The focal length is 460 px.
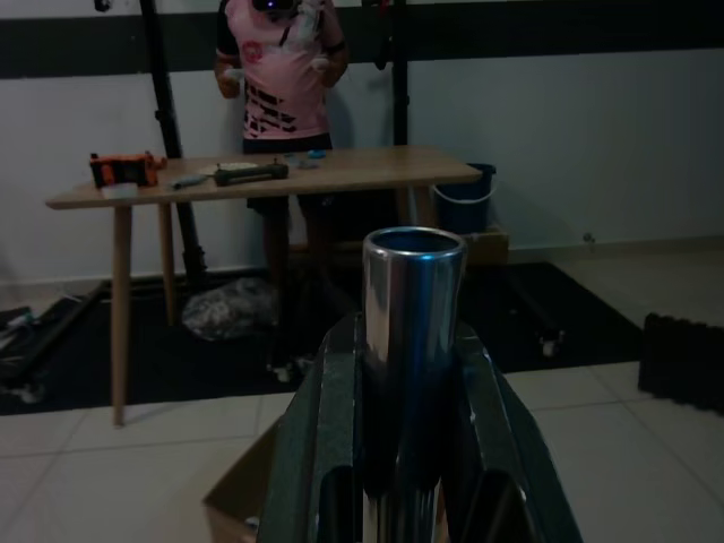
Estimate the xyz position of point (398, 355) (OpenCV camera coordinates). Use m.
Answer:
(0.006, 0.014, 0.076)

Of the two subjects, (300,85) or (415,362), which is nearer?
(415,362)

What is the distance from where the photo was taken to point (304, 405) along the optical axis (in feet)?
0.240

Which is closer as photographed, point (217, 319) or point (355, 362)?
point (355, 362)

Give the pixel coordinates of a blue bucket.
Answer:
(464, 192)

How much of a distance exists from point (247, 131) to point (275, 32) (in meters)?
0.353

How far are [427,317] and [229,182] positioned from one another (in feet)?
3.800

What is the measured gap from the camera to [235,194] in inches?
44.05

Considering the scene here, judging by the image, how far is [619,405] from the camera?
1.333 m

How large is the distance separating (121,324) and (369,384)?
1357 mm

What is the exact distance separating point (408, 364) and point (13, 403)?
1819 millimetres

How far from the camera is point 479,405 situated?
0.075m

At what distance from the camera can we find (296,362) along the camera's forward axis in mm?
1489

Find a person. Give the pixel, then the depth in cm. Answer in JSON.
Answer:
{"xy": [277, 68], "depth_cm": 153.3}

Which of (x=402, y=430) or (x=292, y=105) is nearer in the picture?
(x=402, y=430)

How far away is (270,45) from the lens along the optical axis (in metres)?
1.513

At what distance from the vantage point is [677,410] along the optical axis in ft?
4.278

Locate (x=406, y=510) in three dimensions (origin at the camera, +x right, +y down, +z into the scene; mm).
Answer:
(8, 47, 89)

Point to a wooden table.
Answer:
(351, 173)

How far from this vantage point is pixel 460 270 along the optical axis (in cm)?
7.5
